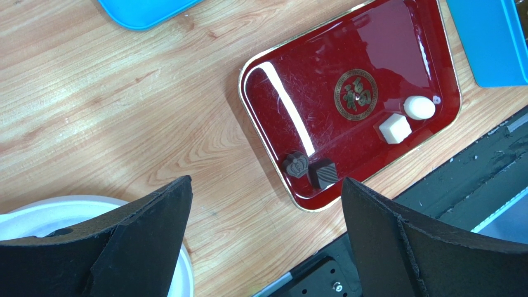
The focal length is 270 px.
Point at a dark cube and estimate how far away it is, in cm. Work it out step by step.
Position in the image: (321, 170)
Edge pixels: (310, 180), (335, 168)
Size in pixels = √((335 - 310)² + (180 - 168)²) = 28 px
Physical size ≈ 2.9 cm
Distance = focal length · physical size / size in pixels = 270 · 2.9 / 28 = 28.0 cm
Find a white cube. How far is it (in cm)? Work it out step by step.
Position in the image: (394, 128)
Edge pixels: (384, 138), (406, 119)
Size in pixels = √((406 - 384)² + (138 - 119)²) = 29 px
Physical size ≈ 3.0 cm
Distance = focal length · physical size / size in pixels = 270 · 3.0 / 29 = 27.9 cm
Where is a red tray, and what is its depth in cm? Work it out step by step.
Position in the image: (380, 45)
Edge pixels: (325, 22), (394, 160)
Size in pixels = √((394 - 325)² + (160 - 22)²) = 154 px
Physical size ≈ 16.8 cm
Distance = focal length · physical size / size in pixels = 270 · 16.8 / 154 = 29.5 cm
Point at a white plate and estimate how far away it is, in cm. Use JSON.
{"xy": [46, 215], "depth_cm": 21.0}
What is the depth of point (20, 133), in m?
0.210
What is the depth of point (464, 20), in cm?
30.7
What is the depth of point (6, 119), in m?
0.206
